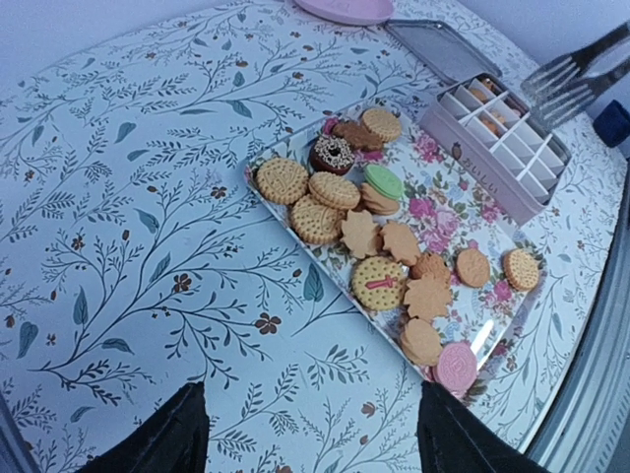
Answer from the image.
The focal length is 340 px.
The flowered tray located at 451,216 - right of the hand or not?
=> yes
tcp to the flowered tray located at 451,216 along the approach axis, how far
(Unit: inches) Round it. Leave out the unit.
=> 10
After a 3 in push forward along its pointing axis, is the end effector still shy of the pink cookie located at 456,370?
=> yes
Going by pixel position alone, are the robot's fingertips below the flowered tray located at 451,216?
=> yes
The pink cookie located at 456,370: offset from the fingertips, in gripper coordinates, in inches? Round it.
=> right by 5, then down by 5, then forward by 5
